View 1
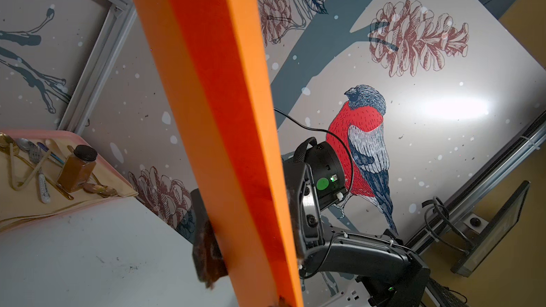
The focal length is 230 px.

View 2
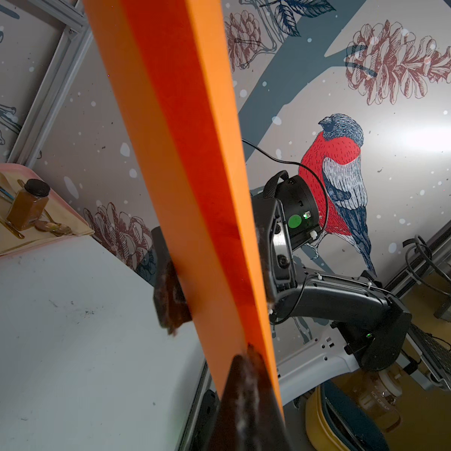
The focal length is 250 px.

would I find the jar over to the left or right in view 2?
Left.
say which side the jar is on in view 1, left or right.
Left.
